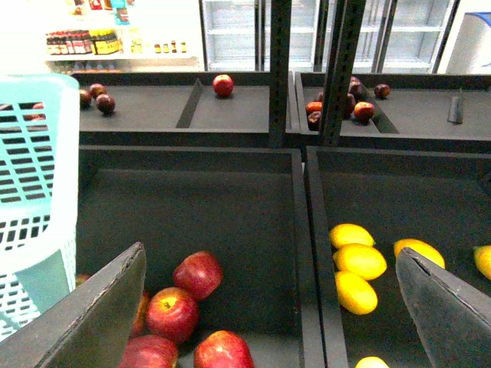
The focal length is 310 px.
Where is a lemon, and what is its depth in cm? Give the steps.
Position in the image: (357, 295)
Edge pixels: (353, 273), (360, 314)
Span in the image = √((360 − 353)² + (314 − 273)²) = 42 px
Actual span ≈ 6.7 cm
Depth = focal length × actual span / span in the image = 310 × 6.7 / 42 = 49.5 cm
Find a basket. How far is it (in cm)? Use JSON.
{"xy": [38, 138], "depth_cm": 41.8}
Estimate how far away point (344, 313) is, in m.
0.51
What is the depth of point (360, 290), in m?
0.51
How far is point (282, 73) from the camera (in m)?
0.79
